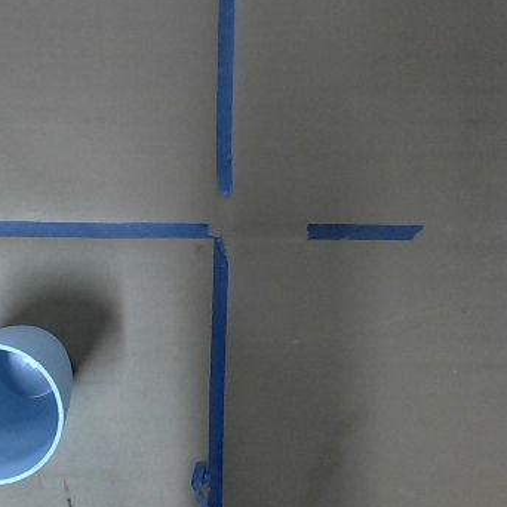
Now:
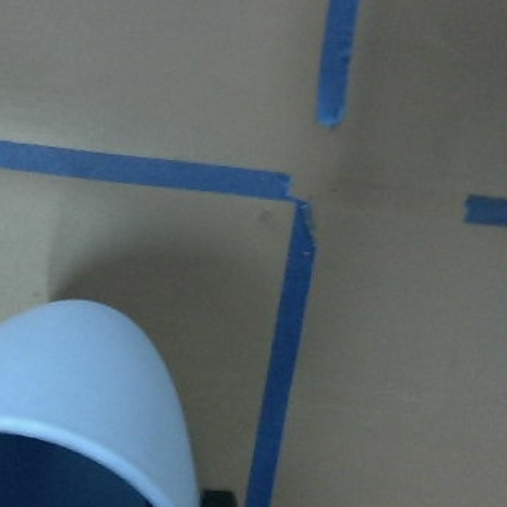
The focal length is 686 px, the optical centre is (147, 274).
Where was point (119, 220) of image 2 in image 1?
[118, 258]
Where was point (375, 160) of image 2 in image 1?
[253, 211]
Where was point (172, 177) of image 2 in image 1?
[144, 231]
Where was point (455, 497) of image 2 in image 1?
[329, 397]
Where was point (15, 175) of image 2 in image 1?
[59, 240]
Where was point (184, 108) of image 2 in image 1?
[146, 194]
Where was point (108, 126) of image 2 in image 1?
[107, 208]
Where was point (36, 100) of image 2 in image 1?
[66, 198]
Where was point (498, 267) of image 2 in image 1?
[330, 261]
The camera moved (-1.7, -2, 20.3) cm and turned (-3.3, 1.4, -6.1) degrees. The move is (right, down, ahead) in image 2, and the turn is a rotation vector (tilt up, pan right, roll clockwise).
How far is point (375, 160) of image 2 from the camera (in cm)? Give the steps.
In image 1: (253, 211)
Lens distortion: small
With the camera's turn undone = (253, 211) rotated by (3.3, -1.4, 6.1) degrees = (245, 182)
Parallax in x = 245 - 375 = -130 px
Pixels from centre = 245 - 147 = 98 px
Depth = (focal length · move right - pixels from centre · move ahead) / parallax = (686 · (-1.7) - 98 · 20.3) / (-130) = (-1166.2 - 1989.4) / (-130) = -3155.6 / (-130) = 24.3 cm
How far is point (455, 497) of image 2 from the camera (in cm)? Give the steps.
In image 1: (329, 397)
Lens distortion: small
With the camera's turn undone = (329, 397) rotated by (3.3, -1.4, 6.1) degrees = (298, 373)
Parallax in x = 298 - 455 = -157 px
Pixels from centre = 298 - 147 = 151 px
Depth = (focal length · move right - pixels from centre · move ahead) / parallax = (686 · (-1.7) - 151 · 20.3) / (-157) = (-1166.2 - 3065.3) / (-157) = -4231.5 / (-157) = 27.0 cm
